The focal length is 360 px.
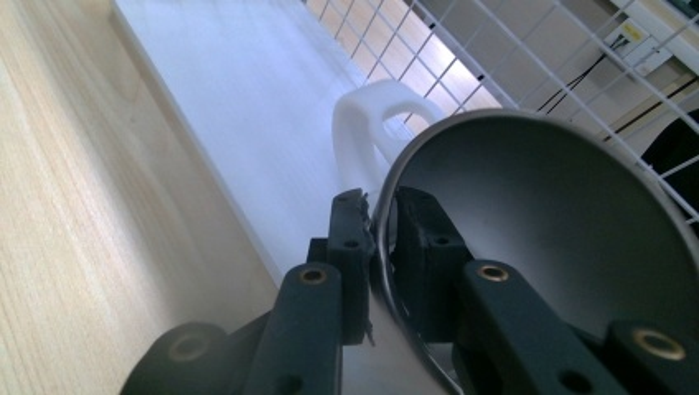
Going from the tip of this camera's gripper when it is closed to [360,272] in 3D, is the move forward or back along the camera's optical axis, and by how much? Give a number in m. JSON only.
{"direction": "back", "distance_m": 0.035}

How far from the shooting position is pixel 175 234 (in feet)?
0.572

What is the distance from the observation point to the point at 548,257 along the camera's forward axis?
0.522 feet

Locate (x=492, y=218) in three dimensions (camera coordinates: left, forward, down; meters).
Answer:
(-0.066, 0.165, 0.010)

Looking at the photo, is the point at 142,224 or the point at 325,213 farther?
the point at 325,213

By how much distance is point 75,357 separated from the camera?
0.438 feet

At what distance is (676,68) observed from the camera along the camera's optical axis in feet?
4.043

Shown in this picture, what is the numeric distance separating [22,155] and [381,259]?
7.17 inches

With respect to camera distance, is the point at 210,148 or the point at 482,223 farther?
the point at 210,148

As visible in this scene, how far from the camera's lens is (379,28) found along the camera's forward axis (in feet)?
1.194

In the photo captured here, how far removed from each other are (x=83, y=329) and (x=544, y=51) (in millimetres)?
1898

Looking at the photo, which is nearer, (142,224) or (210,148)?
(142,224)

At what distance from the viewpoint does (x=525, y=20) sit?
64.68 inches

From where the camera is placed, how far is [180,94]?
205mm

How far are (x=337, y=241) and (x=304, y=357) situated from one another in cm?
3.3

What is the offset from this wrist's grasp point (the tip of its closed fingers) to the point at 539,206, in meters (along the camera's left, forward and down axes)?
(-0.076, 0.045, -0.002)

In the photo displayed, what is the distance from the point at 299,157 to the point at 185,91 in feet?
0.248

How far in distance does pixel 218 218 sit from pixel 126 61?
0.122 m

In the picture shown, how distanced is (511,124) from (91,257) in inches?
7.18

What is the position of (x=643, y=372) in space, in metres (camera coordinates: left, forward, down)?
(-0.042, 0.051, 0.025)

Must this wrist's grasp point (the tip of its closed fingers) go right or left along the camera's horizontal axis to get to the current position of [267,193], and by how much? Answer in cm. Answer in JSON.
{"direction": "left", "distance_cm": 5.2}

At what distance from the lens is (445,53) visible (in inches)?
15.72

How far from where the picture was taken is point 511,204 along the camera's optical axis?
162 millimetres

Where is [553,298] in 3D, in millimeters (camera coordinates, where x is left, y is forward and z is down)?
(-88, 153, 44)

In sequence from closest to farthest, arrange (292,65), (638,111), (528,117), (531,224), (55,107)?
1. (528,117)
2. (531,224)
3. (55,107)
4. (292,65)
5. (638,111)

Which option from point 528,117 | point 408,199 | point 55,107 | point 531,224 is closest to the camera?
point 408,199

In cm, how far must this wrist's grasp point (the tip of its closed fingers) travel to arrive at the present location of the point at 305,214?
8.7
